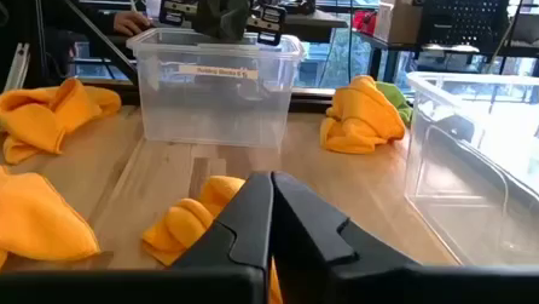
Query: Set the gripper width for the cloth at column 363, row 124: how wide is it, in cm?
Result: 12.2 centimetres
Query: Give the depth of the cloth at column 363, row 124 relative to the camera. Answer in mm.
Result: 612 millimetres
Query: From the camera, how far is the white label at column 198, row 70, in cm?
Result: 54.2 centimetres
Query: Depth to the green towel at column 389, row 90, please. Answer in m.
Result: 0.680 metres
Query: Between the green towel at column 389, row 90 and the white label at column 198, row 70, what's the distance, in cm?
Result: 34.6 centimetres
